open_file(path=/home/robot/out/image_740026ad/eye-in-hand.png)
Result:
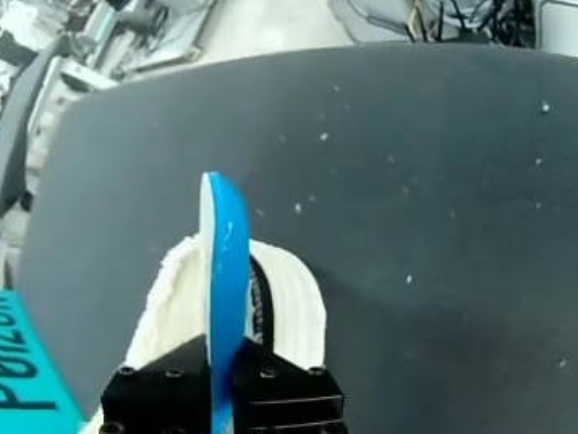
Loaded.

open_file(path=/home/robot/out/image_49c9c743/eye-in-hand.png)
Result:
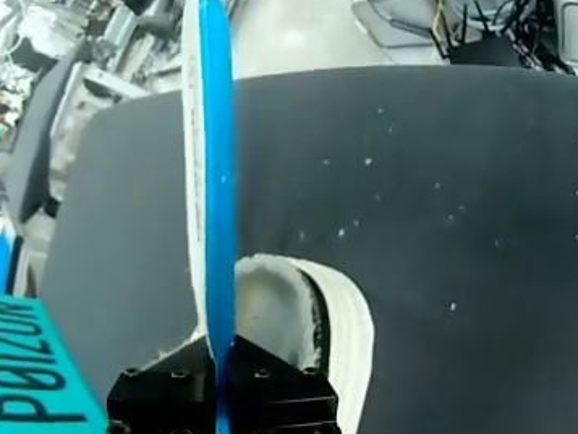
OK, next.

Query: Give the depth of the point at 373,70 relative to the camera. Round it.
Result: I'd estimate 8 inches.
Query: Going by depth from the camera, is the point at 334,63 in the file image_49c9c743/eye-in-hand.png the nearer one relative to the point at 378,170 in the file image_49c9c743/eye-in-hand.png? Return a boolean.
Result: False
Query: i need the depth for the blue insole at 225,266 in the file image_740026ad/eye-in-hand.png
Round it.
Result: Looks like 4 inches.
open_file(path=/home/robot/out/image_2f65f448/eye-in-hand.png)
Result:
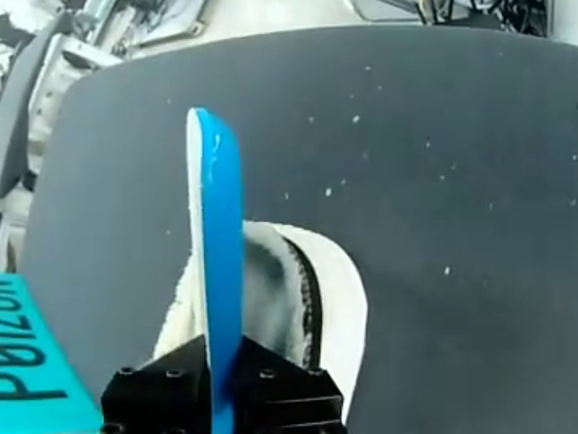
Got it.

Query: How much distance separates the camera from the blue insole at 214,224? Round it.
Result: Estimated at 4 inches.
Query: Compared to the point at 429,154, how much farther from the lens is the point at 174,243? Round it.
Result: The point at 174,243 sits 3 inches further back.
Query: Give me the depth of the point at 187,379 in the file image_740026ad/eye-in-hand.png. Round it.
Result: Its depth is about 3 inches.
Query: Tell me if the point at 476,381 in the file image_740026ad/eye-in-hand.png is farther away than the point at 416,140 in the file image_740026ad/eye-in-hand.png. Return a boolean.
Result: False
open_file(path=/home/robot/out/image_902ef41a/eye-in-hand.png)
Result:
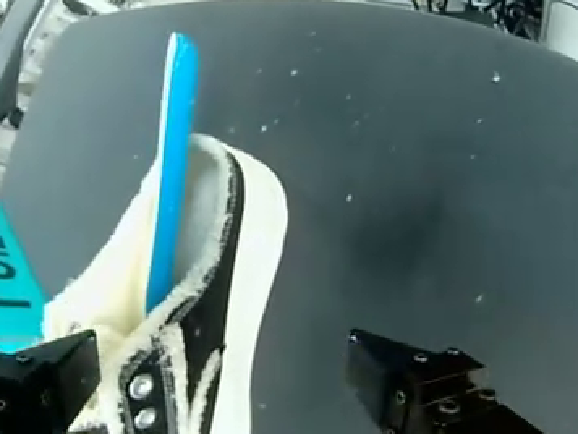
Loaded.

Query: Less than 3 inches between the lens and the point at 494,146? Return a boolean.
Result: False
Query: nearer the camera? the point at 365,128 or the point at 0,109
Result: The point at 365,128 is closer to the camera.
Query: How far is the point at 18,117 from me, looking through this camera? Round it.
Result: The camera is 35 inches from the point at 18,117.
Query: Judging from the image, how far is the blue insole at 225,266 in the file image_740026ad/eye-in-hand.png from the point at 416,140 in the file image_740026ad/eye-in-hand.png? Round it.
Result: I'd say 5 inches.
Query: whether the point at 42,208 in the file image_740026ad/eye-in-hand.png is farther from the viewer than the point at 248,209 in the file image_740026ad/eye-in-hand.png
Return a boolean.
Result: True
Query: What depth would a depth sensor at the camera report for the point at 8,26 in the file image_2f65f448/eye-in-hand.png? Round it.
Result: It's about 84 inches away.
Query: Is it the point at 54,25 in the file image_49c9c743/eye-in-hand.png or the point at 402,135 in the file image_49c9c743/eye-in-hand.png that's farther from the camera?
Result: It would be the point at 54,25 in the file image_49c9c743/eye-in-hand.png.
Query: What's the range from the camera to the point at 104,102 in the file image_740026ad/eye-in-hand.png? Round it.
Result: Roughly 16 inches from the viewpoint.
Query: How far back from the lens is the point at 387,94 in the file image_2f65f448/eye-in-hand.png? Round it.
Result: Estimated at 7 inches.
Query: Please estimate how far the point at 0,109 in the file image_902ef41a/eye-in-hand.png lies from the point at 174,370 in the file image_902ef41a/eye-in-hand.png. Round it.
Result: About 48 inches, straight-line.
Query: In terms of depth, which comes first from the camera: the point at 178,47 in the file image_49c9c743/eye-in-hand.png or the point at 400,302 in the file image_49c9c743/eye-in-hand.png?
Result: Should be the point at 400,302 in the file image_49c9c743/eye-in-hand.png.
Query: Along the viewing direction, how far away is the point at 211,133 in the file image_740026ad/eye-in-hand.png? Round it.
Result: Close to 10 inches.
